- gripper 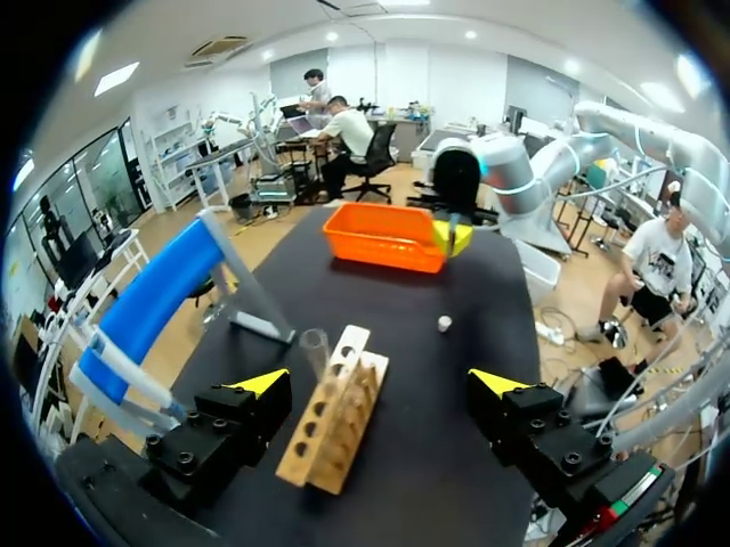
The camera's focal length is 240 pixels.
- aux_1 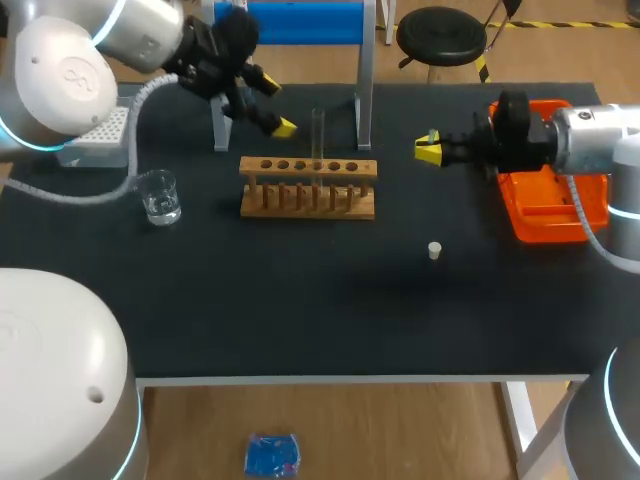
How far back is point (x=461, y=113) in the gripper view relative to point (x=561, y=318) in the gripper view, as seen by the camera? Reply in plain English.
How much farther point (x=461, y=113) in the gripper view is than point (x=561, y=318) in the gripper view from the camera: 234.3 cm.

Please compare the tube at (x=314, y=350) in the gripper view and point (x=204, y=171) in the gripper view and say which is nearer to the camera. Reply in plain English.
Depth-wise, of the tube at (x=314, y=350) in the gripper view and point (x=204, y=171) in the gripper view, the nearer is the tube at (x=314, y=350) in the gripper view.

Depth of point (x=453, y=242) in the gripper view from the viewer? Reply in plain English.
Point (x=453, y=242) in the gripper view sits 26.4 cm from the camera.

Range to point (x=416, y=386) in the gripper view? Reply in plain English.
Point (x=416, y=386) in the gripper view is at a depth of 37.2 cm.

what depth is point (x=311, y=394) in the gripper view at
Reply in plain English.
Point (x=311, y=394) in the gripper view appears at a camera distance of 36.2 cm.

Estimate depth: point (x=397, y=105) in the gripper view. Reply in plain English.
Point (x=397, y=105) in the gripper view has a depth from the camera of 389.9 cm.

